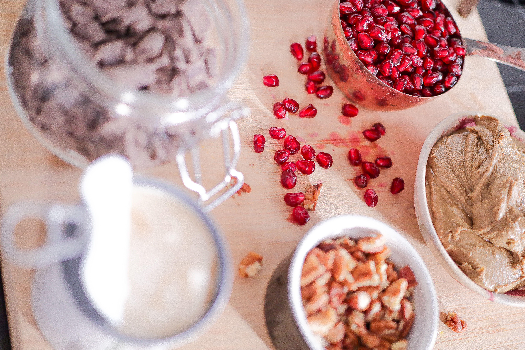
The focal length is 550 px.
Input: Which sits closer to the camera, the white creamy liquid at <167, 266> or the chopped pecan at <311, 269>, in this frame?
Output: The white creamy liquid is closer to the camera.
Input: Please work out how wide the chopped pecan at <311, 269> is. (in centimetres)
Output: Just about 1.1 centimetres.
